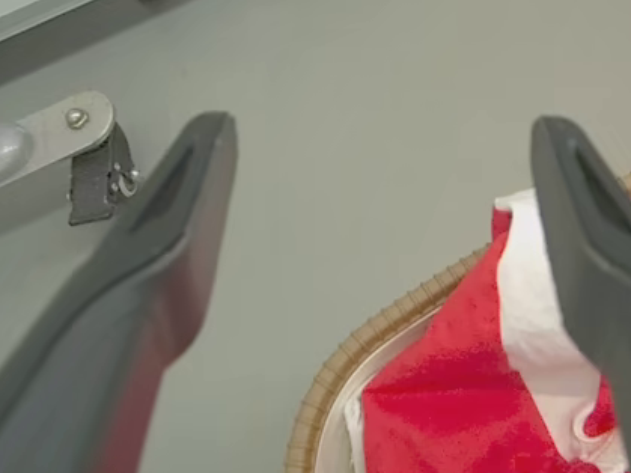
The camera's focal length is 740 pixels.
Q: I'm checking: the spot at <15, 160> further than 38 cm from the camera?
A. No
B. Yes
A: B
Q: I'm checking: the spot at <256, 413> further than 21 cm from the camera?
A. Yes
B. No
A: A
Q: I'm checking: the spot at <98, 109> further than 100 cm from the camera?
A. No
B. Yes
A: A
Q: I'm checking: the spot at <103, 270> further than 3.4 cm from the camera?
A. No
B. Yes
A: B
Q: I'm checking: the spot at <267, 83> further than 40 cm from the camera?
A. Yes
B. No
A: A
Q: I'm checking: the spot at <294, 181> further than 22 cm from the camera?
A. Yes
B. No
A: A
